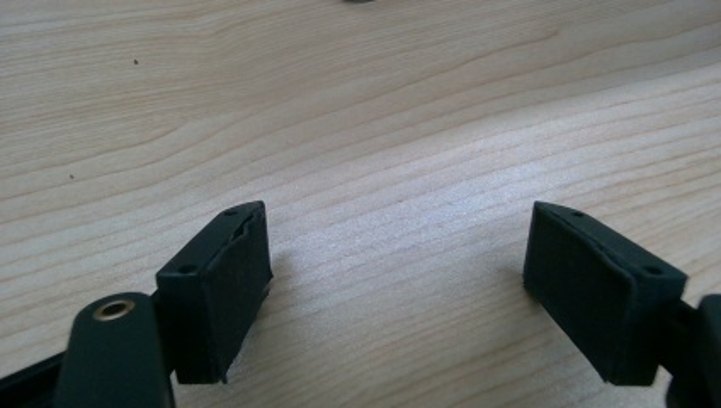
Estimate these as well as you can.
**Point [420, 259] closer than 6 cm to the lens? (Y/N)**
N.

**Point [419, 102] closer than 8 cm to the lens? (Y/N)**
N.

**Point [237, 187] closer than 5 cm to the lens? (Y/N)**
N.

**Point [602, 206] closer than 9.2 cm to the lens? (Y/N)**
N.

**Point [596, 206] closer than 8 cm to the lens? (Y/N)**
N.

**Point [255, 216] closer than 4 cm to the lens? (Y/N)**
N.

